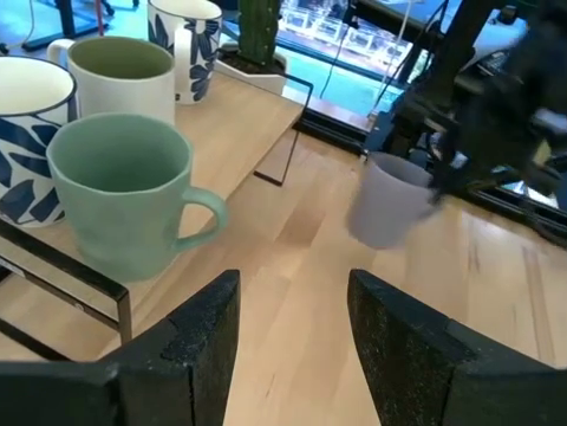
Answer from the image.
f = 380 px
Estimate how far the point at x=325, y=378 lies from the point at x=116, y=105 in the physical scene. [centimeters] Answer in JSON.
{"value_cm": 35.2}
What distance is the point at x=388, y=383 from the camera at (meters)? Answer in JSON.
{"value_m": 0.080}
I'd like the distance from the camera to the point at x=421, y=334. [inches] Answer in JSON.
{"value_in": 2.7}
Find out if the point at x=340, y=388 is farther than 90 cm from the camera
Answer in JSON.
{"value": false}
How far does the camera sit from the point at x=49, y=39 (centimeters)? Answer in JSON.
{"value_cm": 244.4}
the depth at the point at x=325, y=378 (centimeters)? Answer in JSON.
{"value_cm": 42.5}
